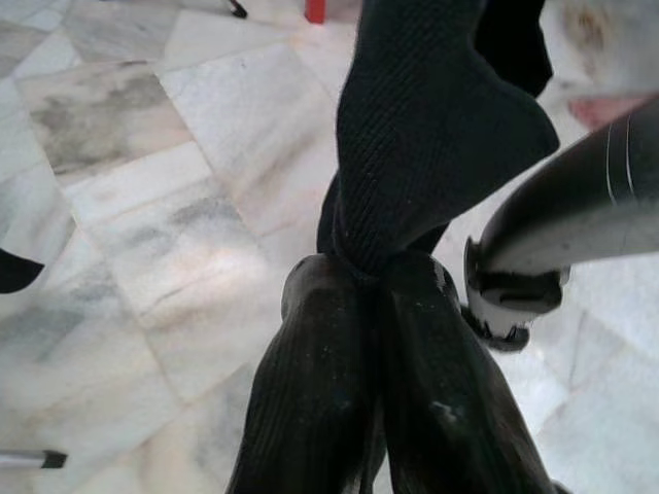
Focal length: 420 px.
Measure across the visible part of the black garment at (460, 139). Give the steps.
True size: about 4.4 cm
Edges: (337, 139), (556, 139)
Size in pixels = 556 - 337 = 219 px
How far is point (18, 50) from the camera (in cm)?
106.4
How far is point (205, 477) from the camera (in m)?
0.68
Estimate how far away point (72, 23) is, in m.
1.10
